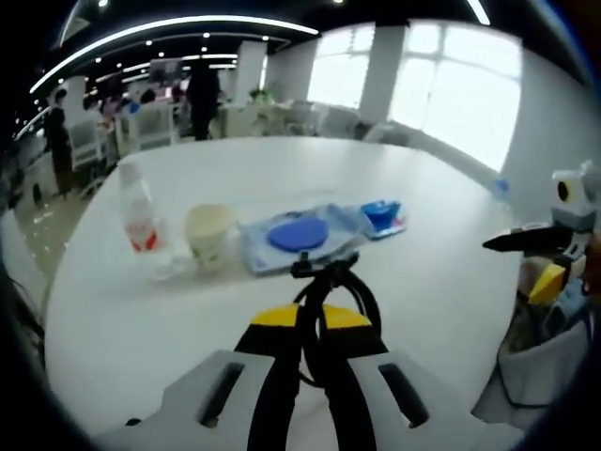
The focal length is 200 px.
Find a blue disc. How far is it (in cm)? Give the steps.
Location: (299, 235)
Edges: (268, 242), (328, 228)
Size in pixels = √((328 - 268)² + (242 - 228)²) = 62 px
Physical size ≈ 11.0 cm
Distance from the camera = focal length × physical size / size in pixels = 200 × 11.0 / 62 = 35.5 cm
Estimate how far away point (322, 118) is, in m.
2.245
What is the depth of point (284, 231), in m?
0.346
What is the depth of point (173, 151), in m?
0.660
